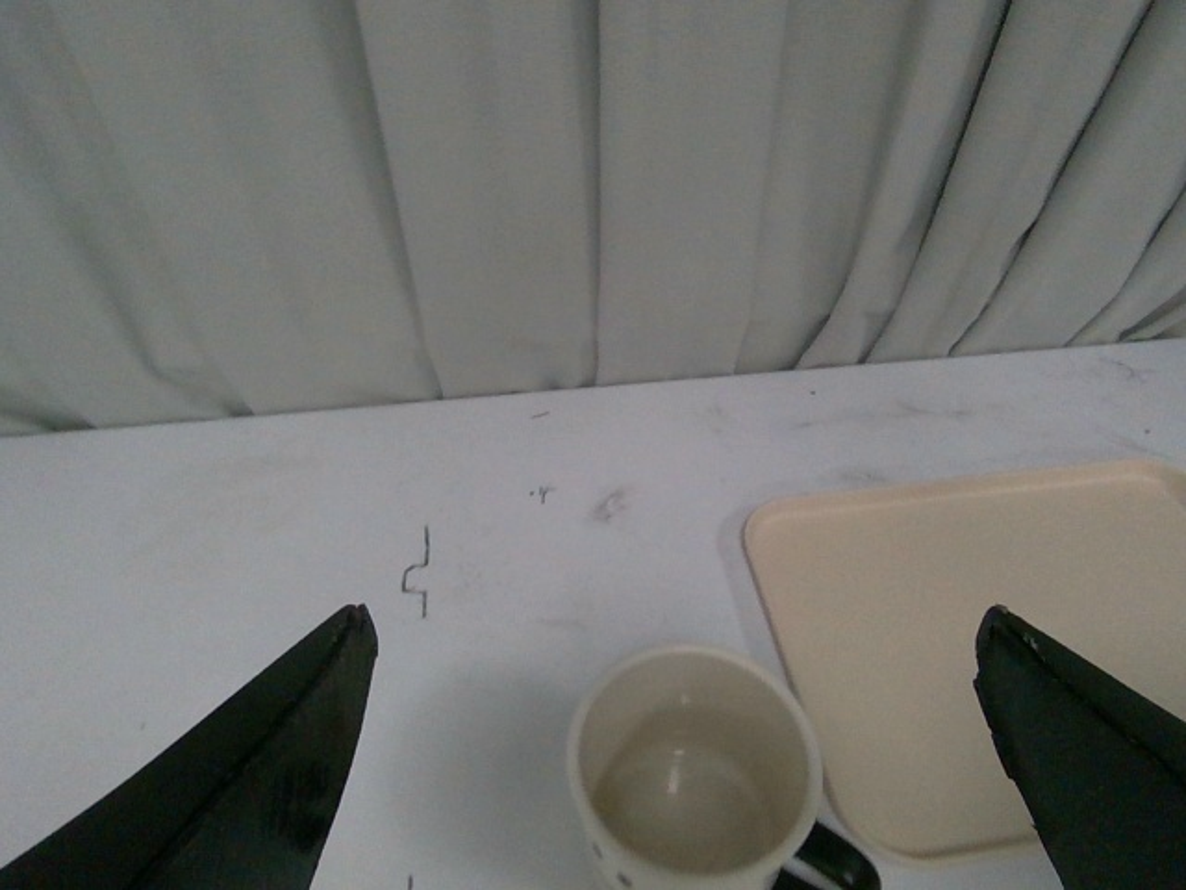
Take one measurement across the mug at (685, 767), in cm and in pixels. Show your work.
Real size ~ 9.3 cm
Edges: (567, 767), (821, 767)
Size in the image = 821 - 567 = 254 px
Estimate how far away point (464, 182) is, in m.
0.423
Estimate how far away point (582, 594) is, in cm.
43.8
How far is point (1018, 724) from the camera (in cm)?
9.0
